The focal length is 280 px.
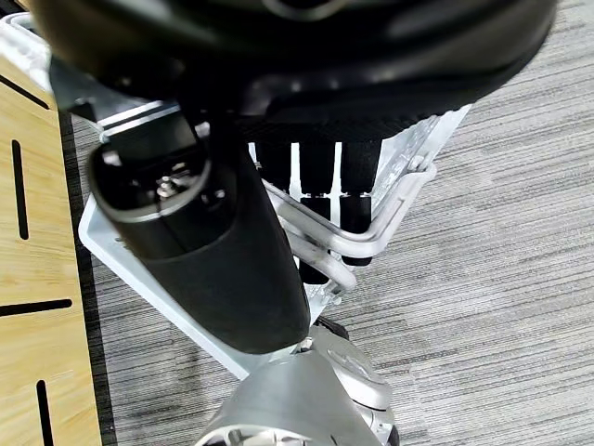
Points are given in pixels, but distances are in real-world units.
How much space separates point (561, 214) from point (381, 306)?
1.351ft

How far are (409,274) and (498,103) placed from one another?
42.4cm

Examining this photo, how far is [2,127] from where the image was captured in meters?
0.486

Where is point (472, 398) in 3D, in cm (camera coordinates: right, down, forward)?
(34.3, 32.3, 54.1)

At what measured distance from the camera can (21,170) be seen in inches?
19.88

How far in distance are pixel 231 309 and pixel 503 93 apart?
2.593 feet

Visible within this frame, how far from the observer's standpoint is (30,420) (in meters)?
0.411

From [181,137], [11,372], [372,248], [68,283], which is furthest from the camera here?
[68,283]

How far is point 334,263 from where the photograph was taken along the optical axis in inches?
4.03

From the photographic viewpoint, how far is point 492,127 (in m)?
0.607

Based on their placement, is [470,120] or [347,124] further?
[470,120]

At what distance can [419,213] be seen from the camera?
0.599 meters

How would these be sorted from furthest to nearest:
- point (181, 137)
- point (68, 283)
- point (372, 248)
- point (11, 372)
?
point (68, 283)
point (11, 372)
point (372, 248)
point (181, 137)

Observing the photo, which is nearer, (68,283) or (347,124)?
(347,124)

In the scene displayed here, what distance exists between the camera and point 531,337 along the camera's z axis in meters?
0.544

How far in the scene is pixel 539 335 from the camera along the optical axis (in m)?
0.543

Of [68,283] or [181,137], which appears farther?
[68,283]

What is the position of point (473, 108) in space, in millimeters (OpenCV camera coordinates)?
(391, -271, 616)

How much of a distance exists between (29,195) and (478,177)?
34.65 inches

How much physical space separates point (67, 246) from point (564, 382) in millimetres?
1008

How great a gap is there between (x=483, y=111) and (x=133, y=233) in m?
0.759

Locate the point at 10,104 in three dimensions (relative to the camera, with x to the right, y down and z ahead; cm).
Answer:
(-53.2, -23.6, 51.2)

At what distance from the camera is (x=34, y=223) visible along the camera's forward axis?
1.656 feet
